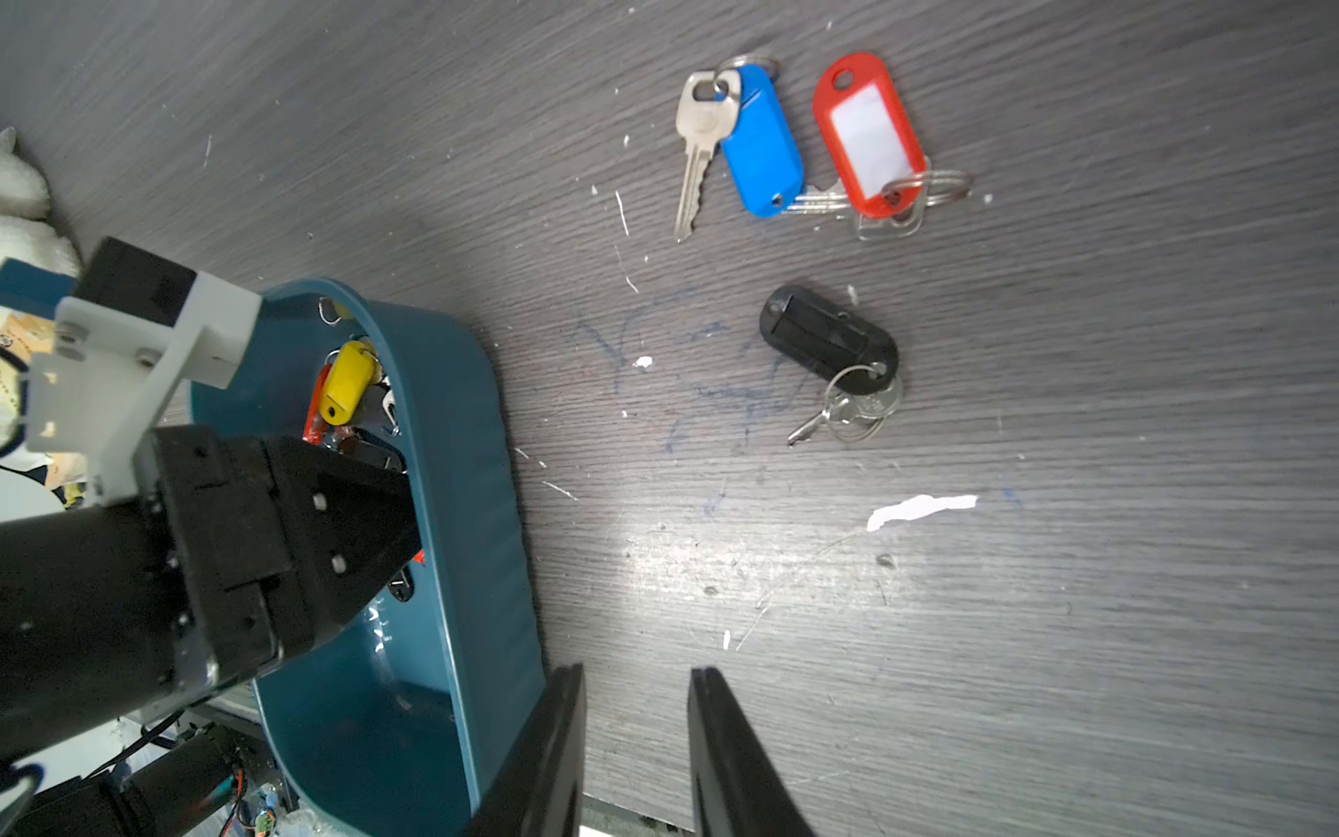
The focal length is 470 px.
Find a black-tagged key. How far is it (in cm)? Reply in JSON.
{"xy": [816, 333], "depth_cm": 16.4}
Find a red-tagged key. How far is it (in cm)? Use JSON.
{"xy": [872, 141], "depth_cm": 14.5}
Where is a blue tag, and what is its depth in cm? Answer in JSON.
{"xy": [760, 149], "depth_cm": 15.9}
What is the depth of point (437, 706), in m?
0.29
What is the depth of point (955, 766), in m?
0.17
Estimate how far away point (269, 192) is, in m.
0.30
